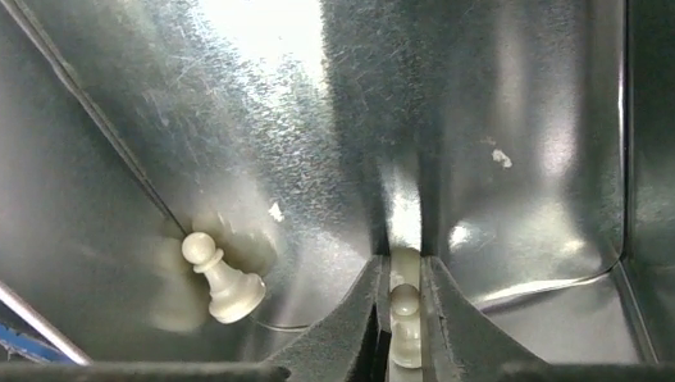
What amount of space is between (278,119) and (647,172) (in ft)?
0.27

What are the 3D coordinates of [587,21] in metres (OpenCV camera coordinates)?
(0.048, -0.033, 0.102)

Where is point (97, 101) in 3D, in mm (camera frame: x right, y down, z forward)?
(-50, -19, 127)

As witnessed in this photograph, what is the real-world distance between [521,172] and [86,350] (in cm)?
9.8

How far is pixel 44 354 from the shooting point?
19.0cm

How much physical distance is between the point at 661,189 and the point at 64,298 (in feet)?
0.38

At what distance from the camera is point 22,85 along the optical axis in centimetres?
11.2

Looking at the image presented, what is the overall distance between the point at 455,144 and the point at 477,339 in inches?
2.06

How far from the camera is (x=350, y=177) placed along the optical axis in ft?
0.44

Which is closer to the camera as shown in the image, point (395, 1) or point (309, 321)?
point (395, 1)

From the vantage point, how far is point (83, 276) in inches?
4.48

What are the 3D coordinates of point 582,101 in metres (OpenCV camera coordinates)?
(0.052, -0.019, 0.114)

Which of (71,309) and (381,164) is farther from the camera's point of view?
(381,164)

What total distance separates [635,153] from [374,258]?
0.07 m

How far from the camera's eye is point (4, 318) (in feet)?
0.59

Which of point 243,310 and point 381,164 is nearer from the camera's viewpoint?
point 381,164

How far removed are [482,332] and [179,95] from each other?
0.08m

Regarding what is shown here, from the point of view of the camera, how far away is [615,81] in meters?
0.11

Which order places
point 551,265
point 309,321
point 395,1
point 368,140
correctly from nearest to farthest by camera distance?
point 395,1
point 368,140
point 551,265
point 309,321

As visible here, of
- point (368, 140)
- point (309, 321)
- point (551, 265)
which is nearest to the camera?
point (368, 140)

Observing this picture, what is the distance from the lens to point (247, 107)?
124 mm

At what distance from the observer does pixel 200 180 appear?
0.457ft

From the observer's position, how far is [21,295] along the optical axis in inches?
3.87
